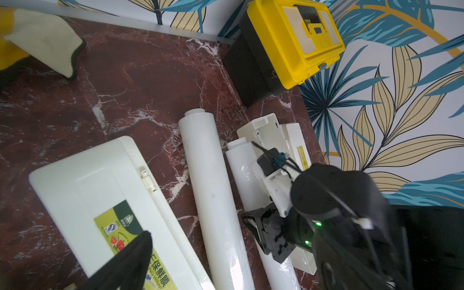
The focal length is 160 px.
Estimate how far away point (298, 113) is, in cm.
60.2
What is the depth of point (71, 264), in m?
0.20
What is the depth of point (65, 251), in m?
0.20
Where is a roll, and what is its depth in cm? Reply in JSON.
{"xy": [224, 245], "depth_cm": 26.0}
